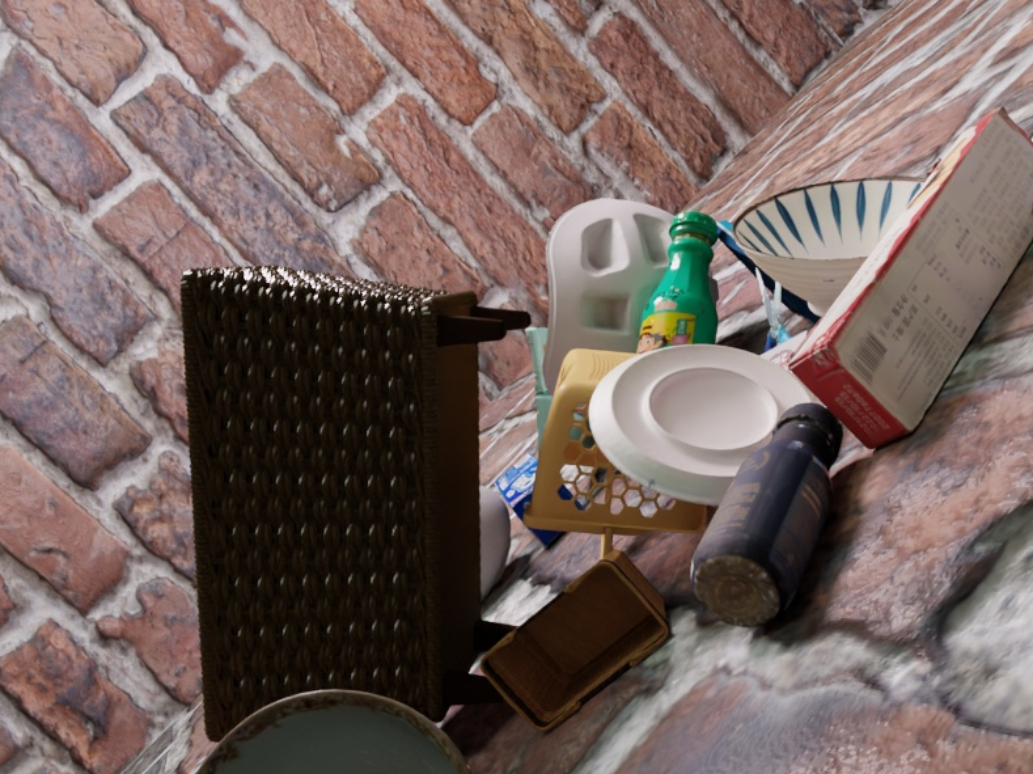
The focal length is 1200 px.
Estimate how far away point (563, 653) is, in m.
0.72
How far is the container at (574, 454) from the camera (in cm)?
88.7
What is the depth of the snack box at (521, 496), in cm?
126.6
